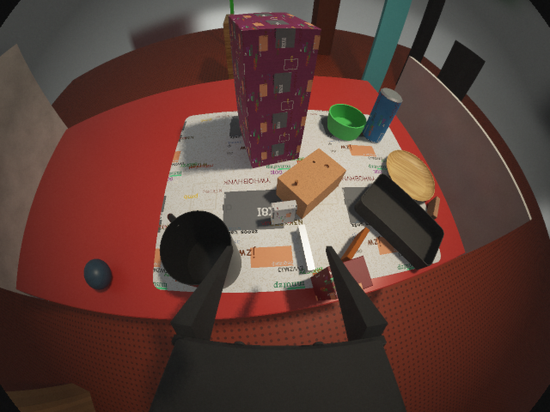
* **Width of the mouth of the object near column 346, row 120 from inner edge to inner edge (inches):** 3.4
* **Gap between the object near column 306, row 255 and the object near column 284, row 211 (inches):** 0.6
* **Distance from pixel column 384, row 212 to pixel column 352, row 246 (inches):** 4.9
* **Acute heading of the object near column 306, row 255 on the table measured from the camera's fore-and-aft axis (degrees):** 13
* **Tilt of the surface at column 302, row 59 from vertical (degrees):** 0
